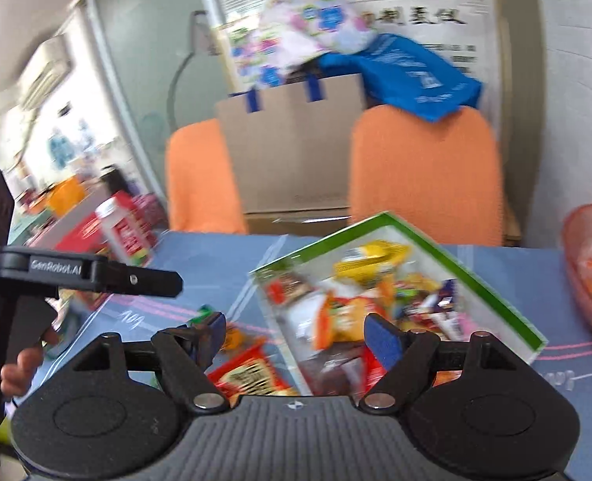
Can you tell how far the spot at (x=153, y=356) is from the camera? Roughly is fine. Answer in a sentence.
Its depth is about 7 cm.

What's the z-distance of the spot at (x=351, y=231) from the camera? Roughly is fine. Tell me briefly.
38 cm.

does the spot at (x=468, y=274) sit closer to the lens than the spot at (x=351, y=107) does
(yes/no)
yes

